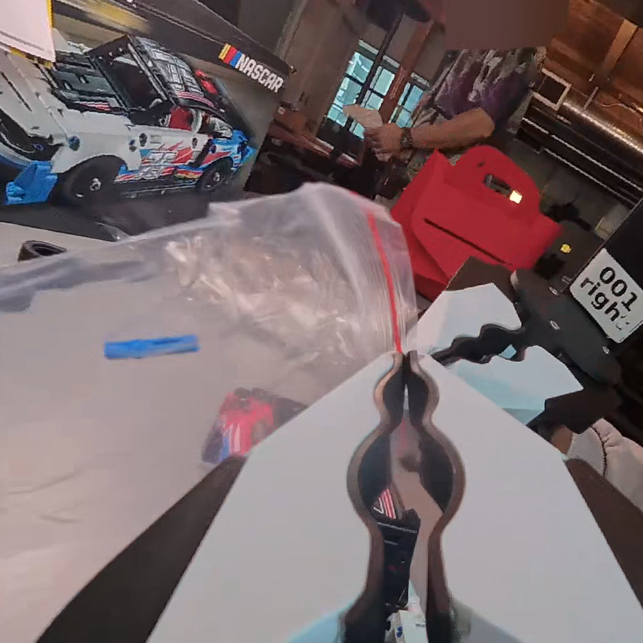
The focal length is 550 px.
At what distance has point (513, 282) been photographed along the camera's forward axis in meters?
0.253

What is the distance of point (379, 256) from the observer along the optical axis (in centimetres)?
15.0

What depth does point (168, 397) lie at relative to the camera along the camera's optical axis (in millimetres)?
414

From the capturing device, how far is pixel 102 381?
415mm

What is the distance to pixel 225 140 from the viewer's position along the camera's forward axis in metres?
0.723

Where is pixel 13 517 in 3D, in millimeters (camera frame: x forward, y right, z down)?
(281, -145, 98)

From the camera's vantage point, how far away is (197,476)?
36.4 centimetres

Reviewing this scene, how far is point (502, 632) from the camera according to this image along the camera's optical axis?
0.059 metres

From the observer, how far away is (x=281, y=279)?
12.9 cm

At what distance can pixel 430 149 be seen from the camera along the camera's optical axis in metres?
2.114
